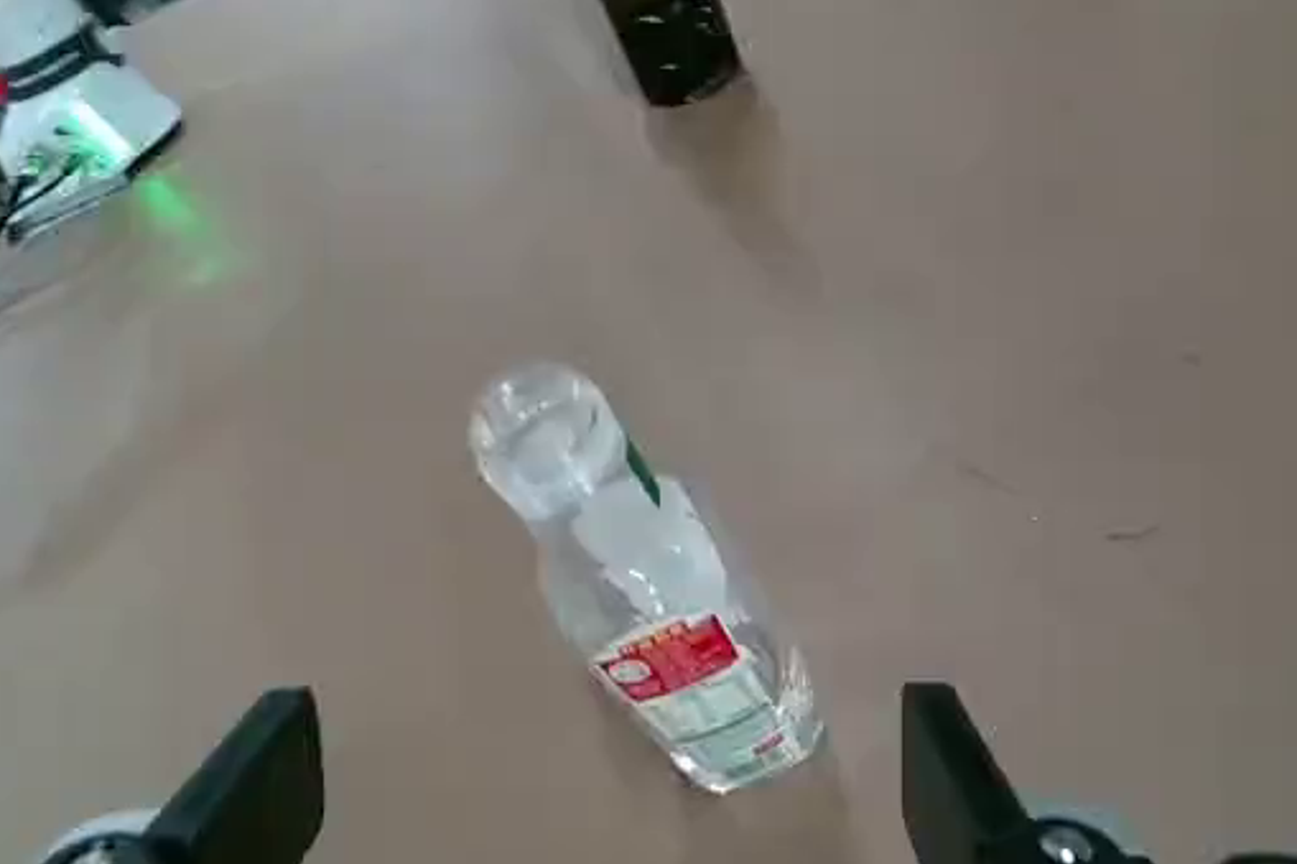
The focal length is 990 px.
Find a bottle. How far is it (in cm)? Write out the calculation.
Pixel: (656, 607)
Opposite edges: (562, 629), (709, 529)
Apparent size = sqrt((709 - 562)^2 + (629 - 529)^2) = 178 px
True size: about 5.7 cm
Depth = focal length * true size / apparent size = 990 * 5.7 / 178 = 31.7 cm
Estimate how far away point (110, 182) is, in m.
1.120
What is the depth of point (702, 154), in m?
0.722
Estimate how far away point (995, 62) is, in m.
0.666
